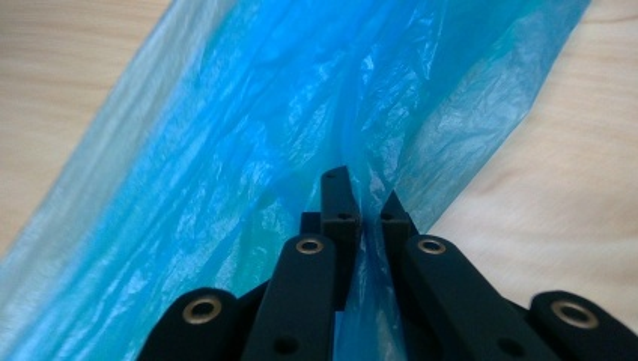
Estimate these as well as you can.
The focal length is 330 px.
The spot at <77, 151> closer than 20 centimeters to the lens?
Yes

